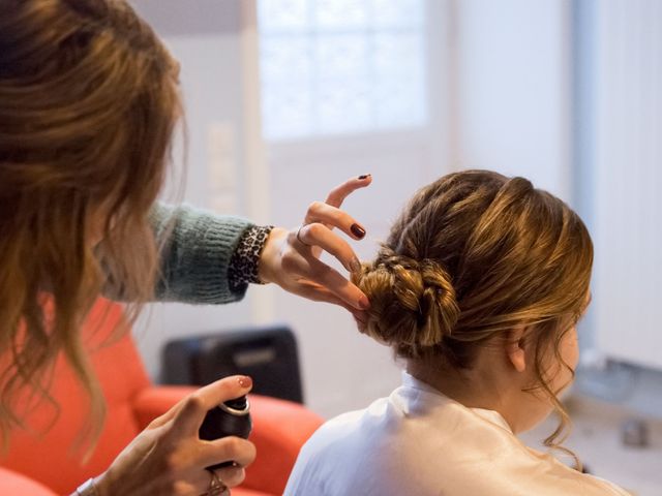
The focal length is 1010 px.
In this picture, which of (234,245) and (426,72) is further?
(426,72)

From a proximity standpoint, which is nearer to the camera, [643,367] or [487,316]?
[487,316]

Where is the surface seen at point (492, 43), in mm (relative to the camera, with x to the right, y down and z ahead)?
(592, -747, 3684)

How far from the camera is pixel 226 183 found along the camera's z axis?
9.57 feet

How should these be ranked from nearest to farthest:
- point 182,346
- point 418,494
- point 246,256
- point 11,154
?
point 11,154 → point 418,494 → point 246,256 → point 182,346

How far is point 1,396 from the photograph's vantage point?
1.01m

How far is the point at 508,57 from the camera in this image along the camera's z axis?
3.63m

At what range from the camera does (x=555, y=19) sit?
11.3 ft

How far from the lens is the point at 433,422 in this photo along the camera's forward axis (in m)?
1.23

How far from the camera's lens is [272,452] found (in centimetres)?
209

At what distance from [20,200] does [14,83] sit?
109 millimetres

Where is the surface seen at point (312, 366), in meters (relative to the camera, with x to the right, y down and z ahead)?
(-0.06, 0.42, 3.56)

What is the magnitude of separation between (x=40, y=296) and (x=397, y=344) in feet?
1.55

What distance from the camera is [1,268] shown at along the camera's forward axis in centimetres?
93

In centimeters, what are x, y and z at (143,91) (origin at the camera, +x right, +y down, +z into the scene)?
(-18, -15, 99)

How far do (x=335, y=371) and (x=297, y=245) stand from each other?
89.9 inches

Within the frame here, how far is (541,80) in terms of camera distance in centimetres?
353

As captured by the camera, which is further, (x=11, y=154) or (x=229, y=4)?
(x=229, y=4)

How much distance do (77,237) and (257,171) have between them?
2.00m

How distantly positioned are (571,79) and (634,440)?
126 centimetres

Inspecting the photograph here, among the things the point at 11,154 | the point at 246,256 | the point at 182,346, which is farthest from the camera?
the point at 182,346

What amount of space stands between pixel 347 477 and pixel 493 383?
223mm

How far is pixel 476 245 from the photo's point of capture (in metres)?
1.22
